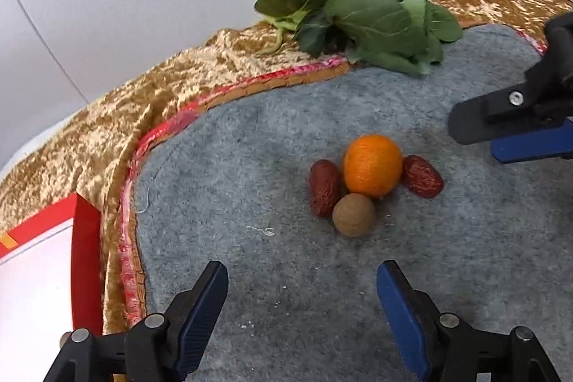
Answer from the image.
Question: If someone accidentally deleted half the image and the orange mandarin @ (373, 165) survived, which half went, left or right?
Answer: left

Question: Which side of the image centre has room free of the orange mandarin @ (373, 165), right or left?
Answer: left

